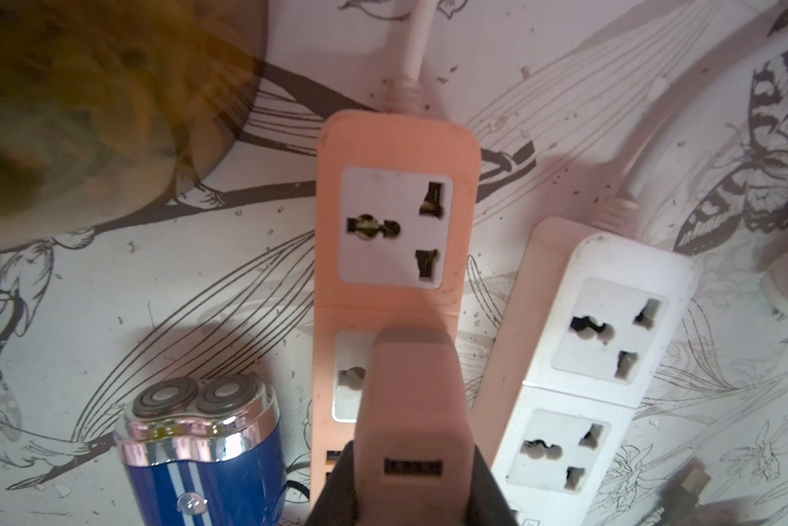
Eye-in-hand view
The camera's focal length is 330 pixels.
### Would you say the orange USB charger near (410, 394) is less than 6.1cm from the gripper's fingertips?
Yep

